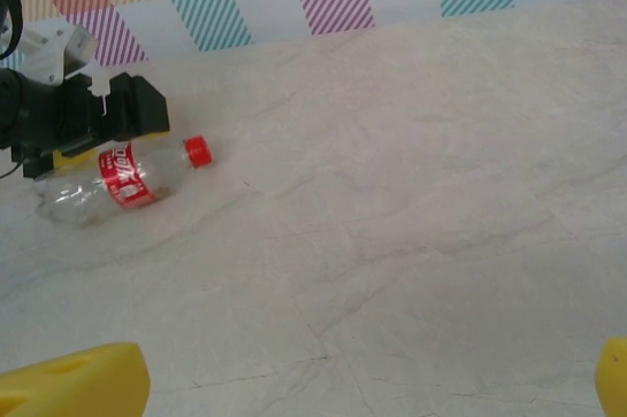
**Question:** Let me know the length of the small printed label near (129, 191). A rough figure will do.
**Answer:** 6 cm

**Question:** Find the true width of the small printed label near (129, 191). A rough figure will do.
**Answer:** 3 cm

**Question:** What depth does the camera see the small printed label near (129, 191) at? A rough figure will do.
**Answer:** 42 cm

